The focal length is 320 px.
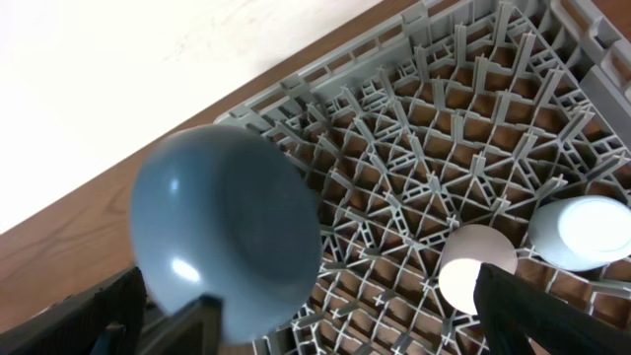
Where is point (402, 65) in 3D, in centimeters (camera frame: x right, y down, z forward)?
(13.7, -16.7, 48.4)

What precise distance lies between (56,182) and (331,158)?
0.67m

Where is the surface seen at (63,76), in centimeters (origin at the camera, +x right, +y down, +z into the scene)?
(-39.3, -15.7, 50.0)

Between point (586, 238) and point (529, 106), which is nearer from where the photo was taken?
point (586, 238)

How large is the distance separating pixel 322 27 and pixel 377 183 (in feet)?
1.00

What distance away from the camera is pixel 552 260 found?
317 mm

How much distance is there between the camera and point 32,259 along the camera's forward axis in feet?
2.54

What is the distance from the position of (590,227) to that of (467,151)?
6.60 inches

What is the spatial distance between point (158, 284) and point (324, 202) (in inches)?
15.49

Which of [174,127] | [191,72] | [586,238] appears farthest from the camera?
[174,127]

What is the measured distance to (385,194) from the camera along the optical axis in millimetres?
447

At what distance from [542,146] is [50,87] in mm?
717

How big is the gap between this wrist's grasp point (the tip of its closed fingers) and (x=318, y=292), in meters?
0.39

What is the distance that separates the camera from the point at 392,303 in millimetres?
418

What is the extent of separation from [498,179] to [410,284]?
17.1 cm

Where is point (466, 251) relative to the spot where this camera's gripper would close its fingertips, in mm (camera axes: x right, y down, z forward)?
(153, 40, 220)

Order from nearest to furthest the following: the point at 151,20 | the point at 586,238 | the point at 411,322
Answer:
the point at 586,238, the point at 411,322, the point at 151,20

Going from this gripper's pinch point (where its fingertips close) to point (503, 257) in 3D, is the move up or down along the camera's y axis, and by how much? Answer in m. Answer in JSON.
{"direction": "down", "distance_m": 0.048}

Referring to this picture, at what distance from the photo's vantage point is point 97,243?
69.3 centimetres

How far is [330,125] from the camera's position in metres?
0.51

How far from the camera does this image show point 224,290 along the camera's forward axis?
0.10 metres

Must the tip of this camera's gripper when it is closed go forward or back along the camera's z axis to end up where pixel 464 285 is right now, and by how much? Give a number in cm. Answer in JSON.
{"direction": "forward", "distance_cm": 20.8}

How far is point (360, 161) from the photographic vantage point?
1.541ft

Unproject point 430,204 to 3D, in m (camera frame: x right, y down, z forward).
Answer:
(0.155, 0.038, 0.420)

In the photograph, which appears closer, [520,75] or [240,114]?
[520,75]

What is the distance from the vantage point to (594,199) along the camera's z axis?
27.8cm
